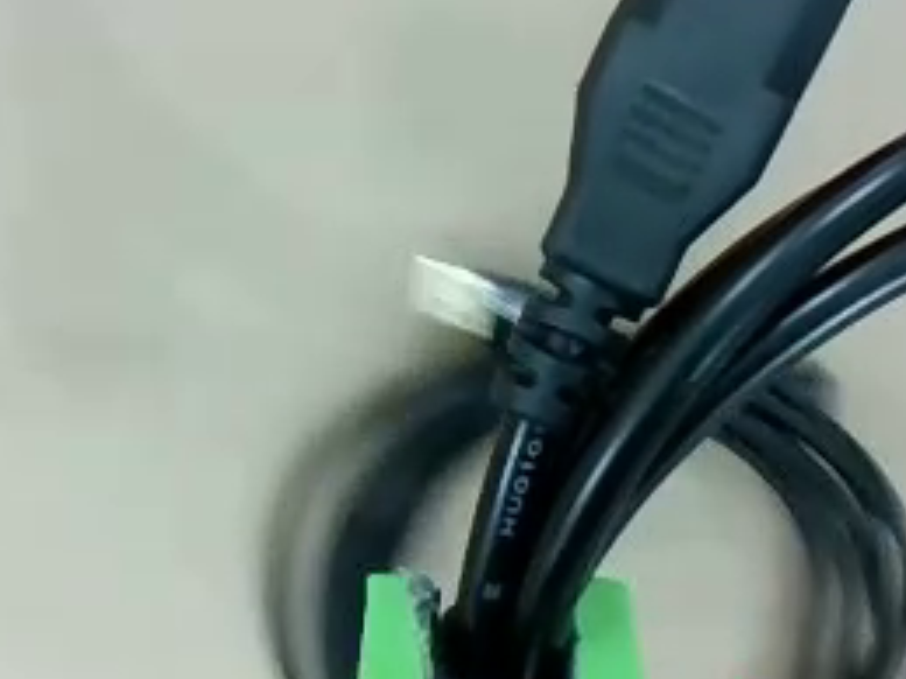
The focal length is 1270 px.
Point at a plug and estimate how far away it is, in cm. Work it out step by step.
Position in the image: (729, 8)
Edge pixels: (594, 57), (771, 149)
Size in the image = √((771 − 594)² + (149 − 57)²) = 199 px
Physical size ≈ 2.0 cm
Distance = focal length × physical size / size in the image = 1270 × 2.0 / 199 = 12.8 cm
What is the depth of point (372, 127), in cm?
27.6
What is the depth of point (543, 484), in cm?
13.2
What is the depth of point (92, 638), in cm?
29.1
